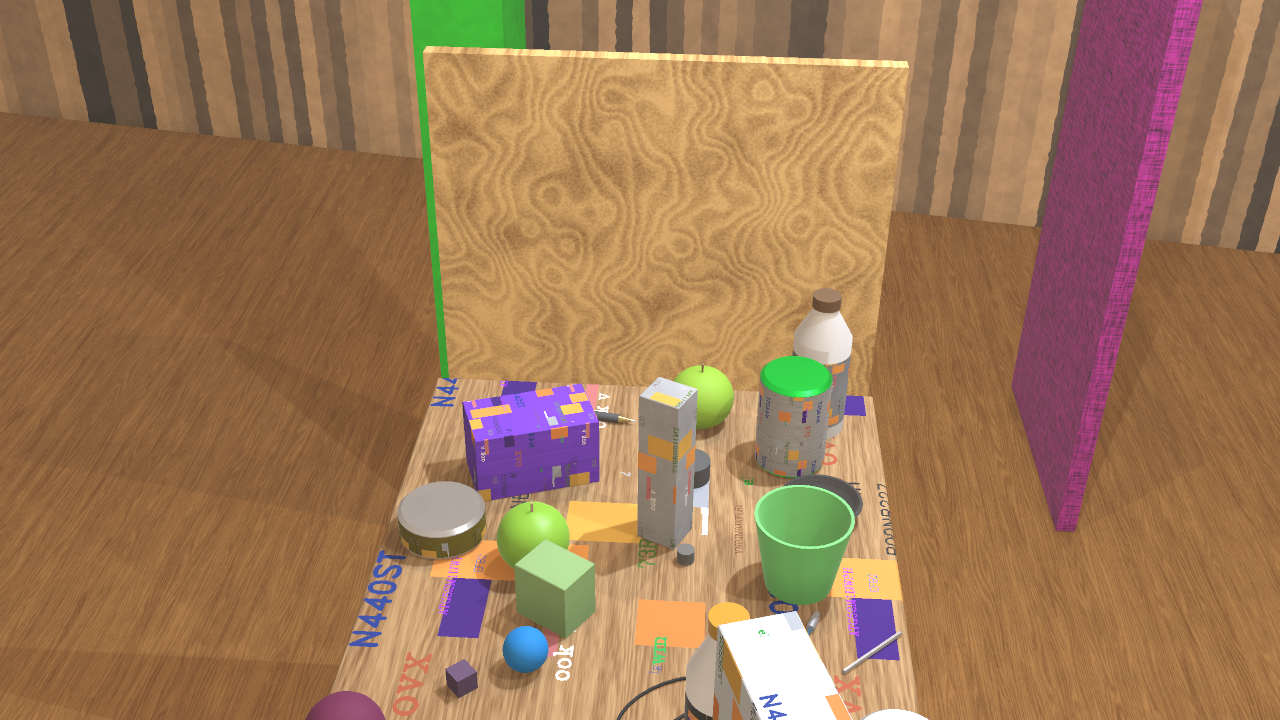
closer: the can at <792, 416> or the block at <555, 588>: block
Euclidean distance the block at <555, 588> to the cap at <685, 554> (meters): 0.16
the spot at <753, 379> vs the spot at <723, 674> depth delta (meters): 0.73
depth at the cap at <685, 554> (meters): 1.28
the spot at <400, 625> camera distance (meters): 1.22
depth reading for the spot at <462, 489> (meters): 1.33
